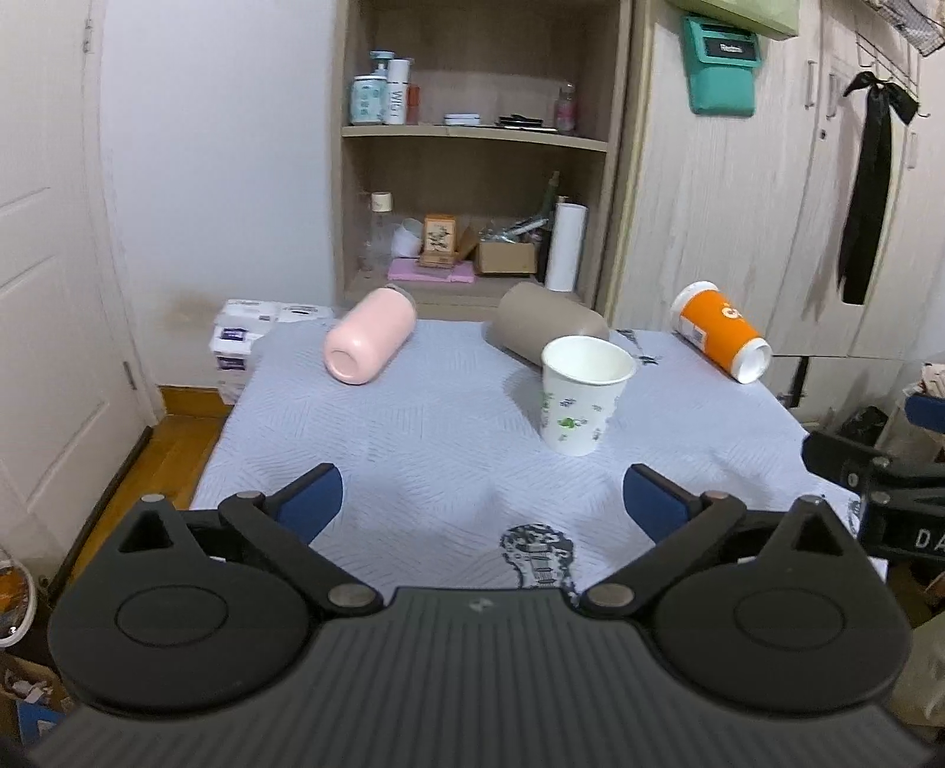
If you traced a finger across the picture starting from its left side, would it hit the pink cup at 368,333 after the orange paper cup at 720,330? no
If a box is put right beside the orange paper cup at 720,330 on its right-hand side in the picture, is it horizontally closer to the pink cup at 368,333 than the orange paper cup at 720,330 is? no
